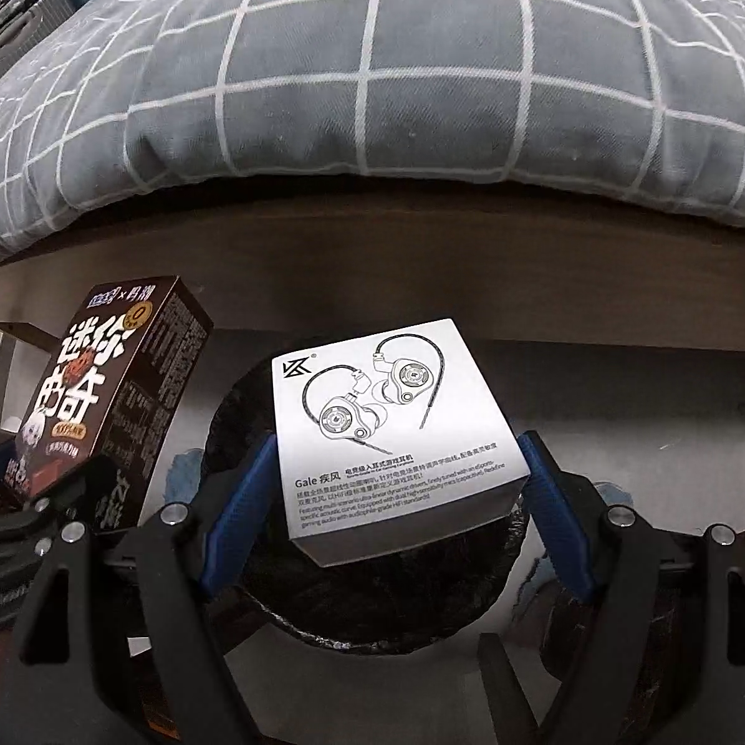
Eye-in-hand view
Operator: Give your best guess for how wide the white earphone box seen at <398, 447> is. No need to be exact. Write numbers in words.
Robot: Seven centimetres
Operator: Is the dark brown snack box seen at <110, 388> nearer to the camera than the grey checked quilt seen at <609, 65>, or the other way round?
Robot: The grey checked quilt
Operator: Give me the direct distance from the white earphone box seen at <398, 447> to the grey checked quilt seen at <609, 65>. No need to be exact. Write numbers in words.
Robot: Fourteen centimetres
